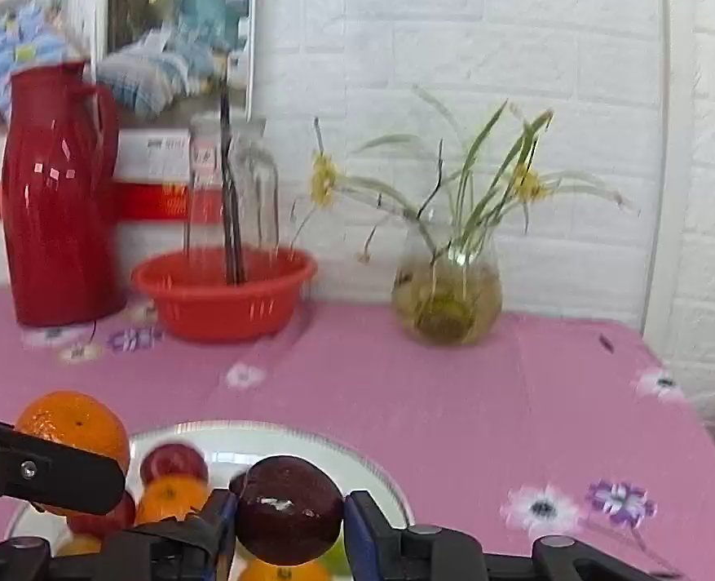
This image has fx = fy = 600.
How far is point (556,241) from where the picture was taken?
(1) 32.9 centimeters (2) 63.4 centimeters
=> 2
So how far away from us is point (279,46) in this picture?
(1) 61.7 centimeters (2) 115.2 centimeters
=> 1
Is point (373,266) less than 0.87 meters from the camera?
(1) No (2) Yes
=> 2
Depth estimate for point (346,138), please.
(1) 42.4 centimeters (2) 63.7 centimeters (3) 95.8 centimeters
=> 2
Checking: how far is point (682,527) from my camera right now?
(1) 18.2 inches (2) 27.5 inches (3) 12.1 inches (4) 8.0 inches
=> 3
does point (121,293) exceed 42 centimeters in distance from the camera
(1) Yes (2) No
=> 1
